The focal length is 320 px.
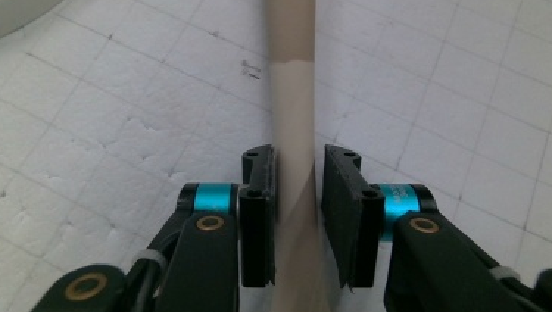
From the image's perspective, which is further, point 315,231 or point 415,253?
point 315,231

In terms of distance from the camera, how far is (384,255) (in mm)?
95

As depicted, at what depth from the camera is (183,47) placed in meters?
0.121

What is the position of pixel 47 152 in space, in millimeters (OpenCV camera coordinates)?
(-79, -1, 108)

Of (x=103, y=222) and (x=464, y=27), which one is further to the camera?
(x=464, y=27)

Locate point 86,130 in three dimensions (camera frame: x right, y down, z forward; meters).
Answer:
(-0.067, -0.009, 0.111)

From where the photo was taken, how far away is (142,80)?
0.117 metres

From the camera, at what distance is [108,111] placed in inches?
4.44

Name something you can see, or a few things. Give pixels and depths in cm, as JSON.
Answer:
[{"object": "spatula", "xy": [295, 91], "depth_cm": 10.0}]

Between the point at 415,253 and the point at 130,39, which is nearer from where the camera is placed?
the point at 415,253

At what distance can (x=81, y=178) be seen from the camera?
106 millimetres

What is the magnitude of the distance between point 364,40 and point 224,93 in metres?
0.059

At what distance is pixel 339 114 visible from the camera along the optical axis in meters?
0.118

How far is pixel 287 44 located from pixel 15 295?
116 mm

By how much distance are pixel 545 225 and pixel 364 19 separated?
0.100 m

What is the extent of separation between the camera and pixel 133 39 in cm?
12.1

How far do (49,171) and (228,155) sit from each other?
6.2 centimetres

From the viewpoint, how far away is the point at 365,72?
0.123 metres
